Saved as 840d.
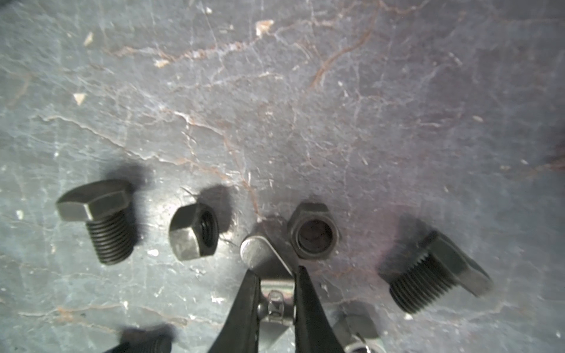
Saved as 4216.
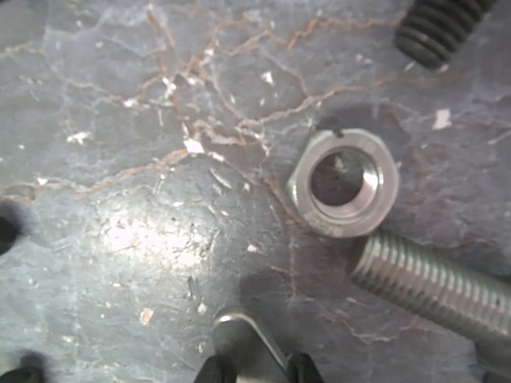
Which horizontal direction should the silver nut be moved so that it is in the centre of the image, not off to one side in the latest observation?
Left.

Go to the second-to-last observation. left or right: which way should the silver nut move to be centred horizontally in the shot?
Right.

